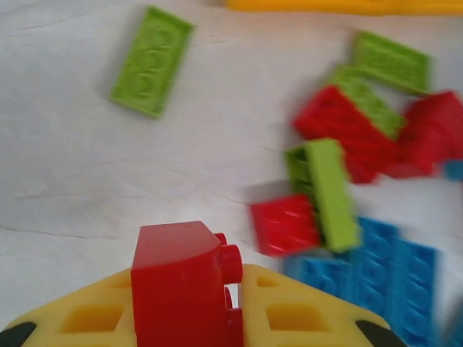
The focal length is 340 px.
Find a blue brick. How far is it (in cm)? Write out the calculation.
Pixel: (329, 275)
Edges: (286, 257), (350, 282)
Apparent size = sqrt((350 - 286)**2 + (282 - 257)**2) = 69 px
Actual size ~ 3.9 cm
Depth = focal length * actual size / apparent size = 340 * 3.9 / 69 = 19.2 cm
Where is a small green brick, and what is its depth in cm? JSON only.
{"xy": [392, 63], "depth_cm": 25.4}
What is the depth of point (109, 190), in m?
0.196
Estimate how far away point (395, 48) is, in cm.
25.4
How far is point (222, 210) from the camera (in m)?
0.211
